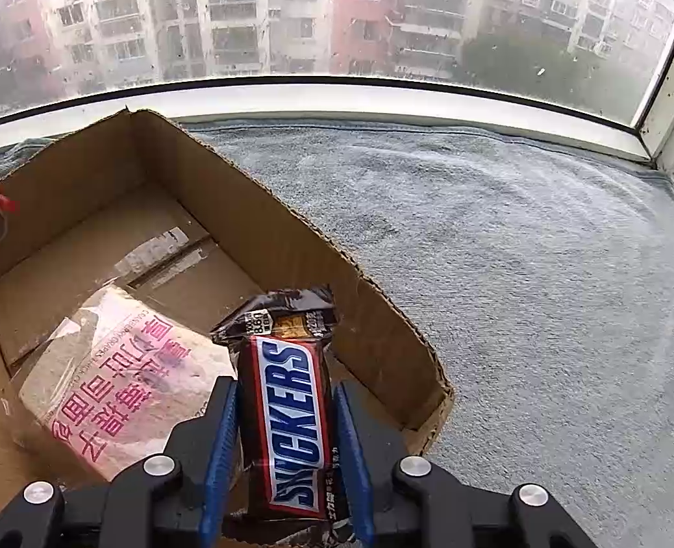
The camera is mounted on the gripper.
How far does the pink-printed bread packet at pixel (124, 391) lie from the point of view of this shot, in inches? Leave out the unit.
5.3
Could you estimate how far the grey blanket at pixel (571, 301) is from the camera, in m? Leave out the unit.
0.241
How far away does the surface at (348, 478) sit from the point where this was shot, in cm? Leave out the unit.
8.4
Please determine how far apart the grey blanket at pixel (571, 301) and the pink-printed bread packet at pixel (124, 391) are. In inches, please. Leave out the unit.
10.5
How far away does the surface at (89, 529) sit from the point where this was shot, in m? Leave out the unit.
0.054
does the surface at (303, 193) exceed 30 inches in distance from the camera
no
